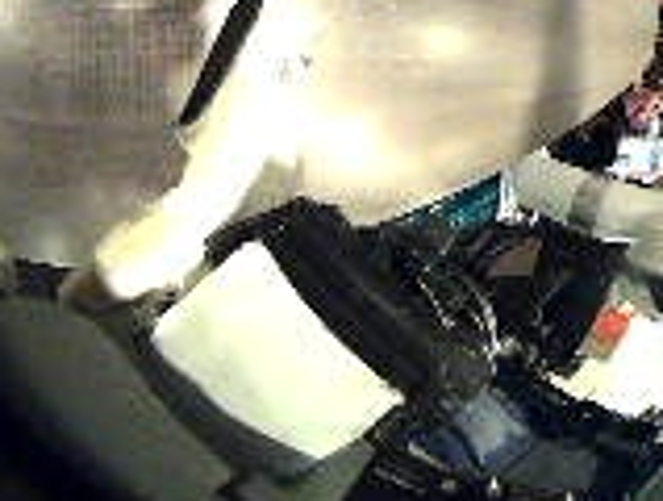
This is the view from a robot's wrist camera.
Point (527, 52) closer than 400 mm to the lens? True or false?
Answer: True
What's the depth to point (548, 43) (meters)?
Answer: About 0.246 m
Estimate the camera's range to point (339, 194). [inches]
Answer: About 9.7 in
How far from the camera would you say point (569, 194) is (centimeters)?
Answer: About 40.9 cm
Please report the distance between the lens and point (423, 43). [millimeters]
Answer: About 190 mm
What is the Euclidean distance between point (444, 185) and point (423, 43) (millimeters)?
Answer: About 142 mm
